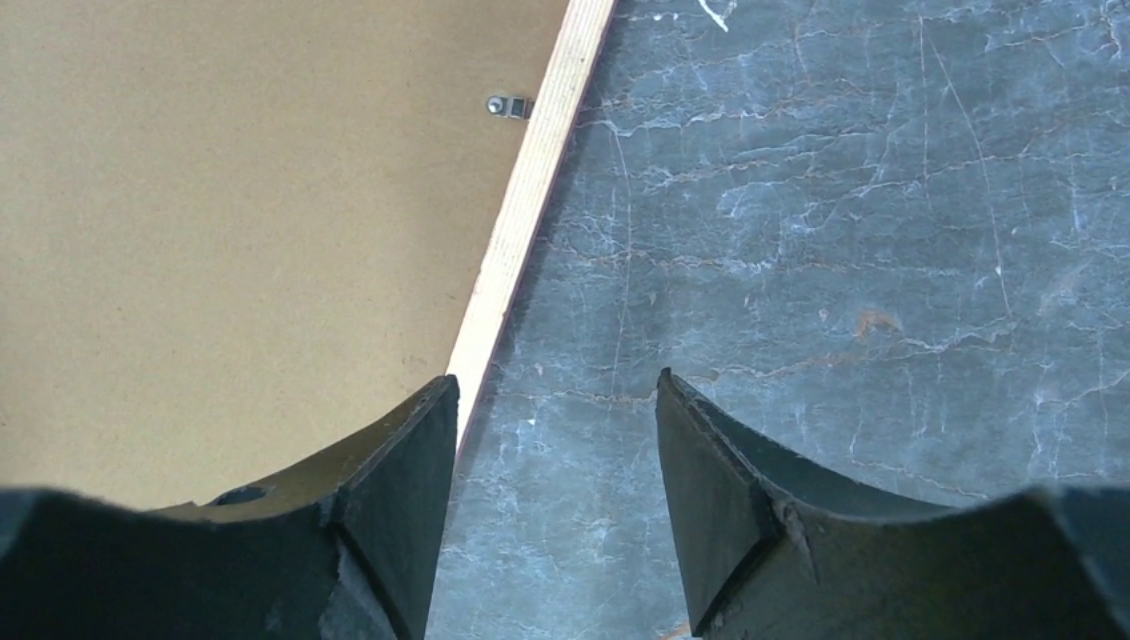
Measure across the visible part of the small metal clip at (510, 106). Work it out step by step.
True size ~ 1.8 cm
Edge pixels: (486, 104), (530, 109)
Size in pixels = sqrt((530 - 486)**2 + (109 - 104)**2) = 44 px
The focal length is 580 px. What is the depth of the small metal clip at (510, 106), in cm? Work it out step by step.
Depth = focal length * true size / size in pixels = 580 * 1.8 / 44 = 23.7 cm
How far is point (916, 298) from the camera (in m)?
0.240
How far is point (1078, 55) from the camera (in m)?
0.222
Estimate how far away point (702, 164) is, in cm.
23.5
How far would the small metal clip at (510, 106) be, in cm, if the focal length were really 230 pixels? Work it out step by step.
Depth = focal length * true size / size in pixels = 230 * 1.8 / 44 = 9.4 cm
